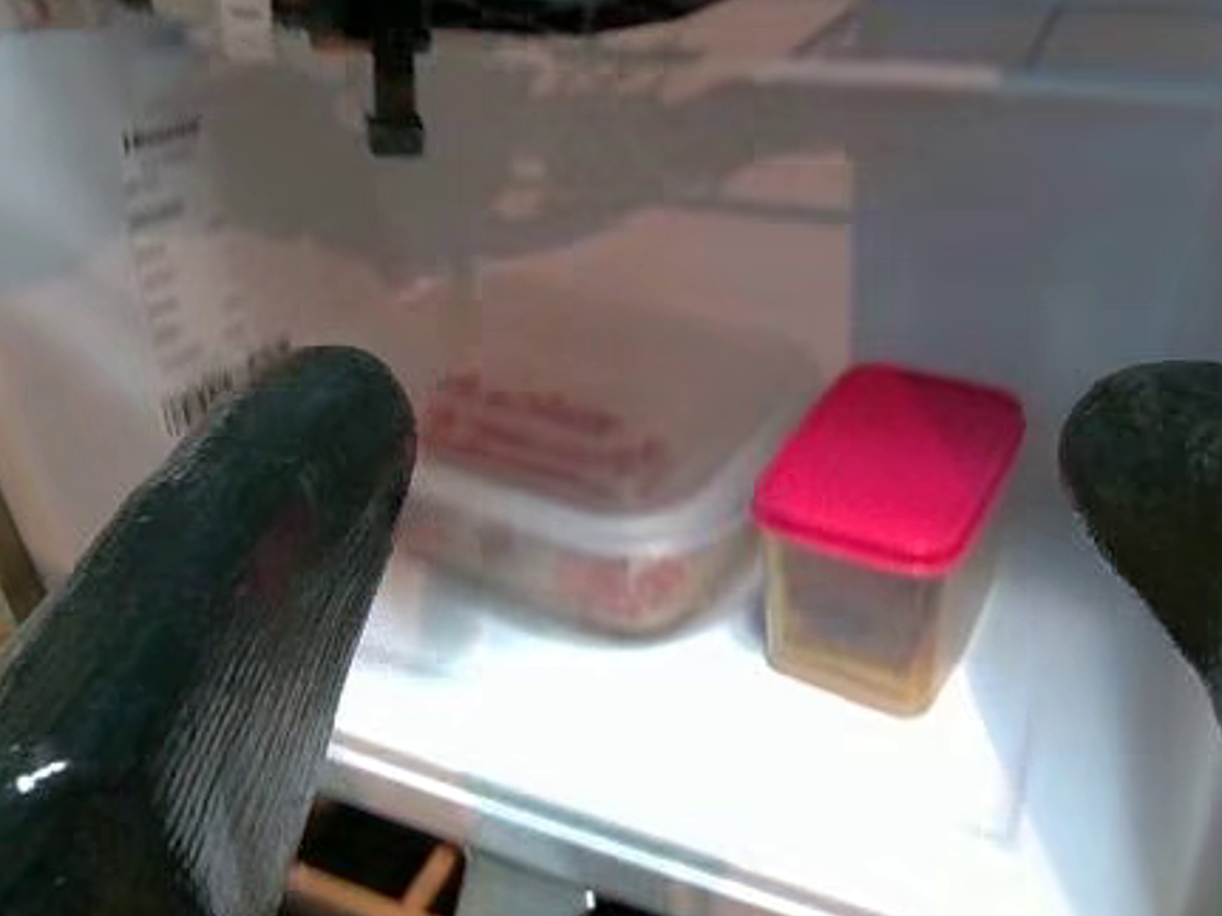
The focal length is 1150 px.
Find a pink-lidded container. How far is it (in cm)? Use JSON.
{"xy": [874, 503], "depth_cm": 31.4}
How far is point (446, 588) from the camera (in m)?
0.393
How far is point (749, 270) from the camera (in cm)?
43.3
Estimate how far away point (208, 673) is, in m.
0.064
